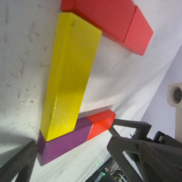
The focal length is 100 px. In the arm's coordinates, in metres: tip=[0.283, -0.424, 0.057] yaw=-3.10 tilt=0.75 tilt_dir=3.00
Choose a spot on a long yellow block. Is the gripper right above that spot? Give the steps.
Long yellow block: pixel (68, 75)
Going straight down, the gripper lands at: (75, 131)
Error right in the image ~ 0.001 m
Error up in the image ~ 0.062 m
Image right, in the arm's axes = (cos(yaw), sin(yaw)) = (cos(-3.10), sin(-3.10)) = (-0.999, -0.042)
Image up, in the arm's axes = (-sin(yaw), cos(yaw)) = (0.042, -0.999)
Move = error right * image right + error up * image up = 0.001 * (-0.999, -0.042) + 0.062 * (0.042, -0.999) = (0.002, -0.062) m
Goal = tip + move = (0.283, -0.424) + (0.002, -0.062) = (0.285, -0.486) m
Distance to move = sqrt(0.002**2 + (-0.062)**2) = 0.062 m
Lined up (within 0.02 m)? 0.062 >= 0.02, so no
